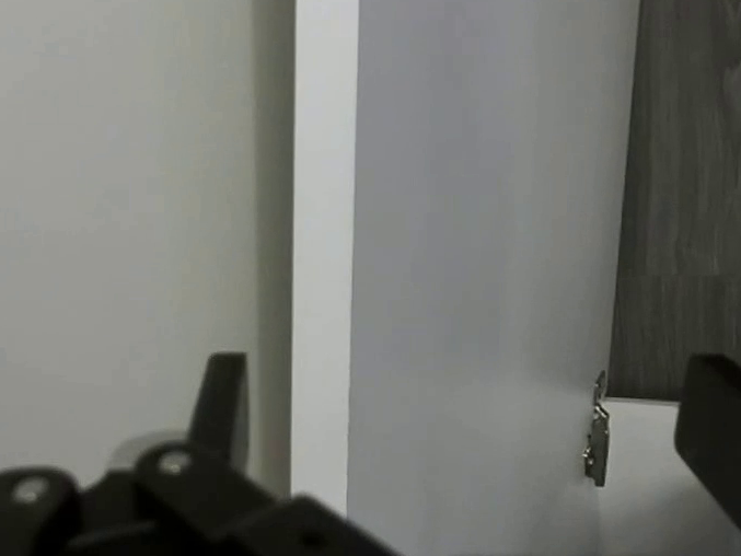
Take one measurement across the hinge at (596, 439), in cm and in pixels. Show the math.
True size ~ 12.8 cm
Edges: (592, 481), (604, 371)
Size in the image = sqrt((604 - 592)**2 + (481 - 371)**2) = 111 px
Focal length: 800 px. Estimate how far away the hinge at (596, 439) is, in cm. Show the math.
Depth = focal length * true size / size in the image = 800 * 12.8 / 111 = 92.3 cm
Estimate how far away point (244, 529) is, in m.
0.093
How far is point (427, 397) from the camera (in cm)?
30.6
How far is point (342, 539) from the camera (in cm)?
9.2
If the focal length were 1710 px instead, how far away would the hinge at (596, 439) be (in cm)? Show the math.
Depth = focal length * true size / size in the image = 1710 * 12.8 / 111 = 197.2 cm
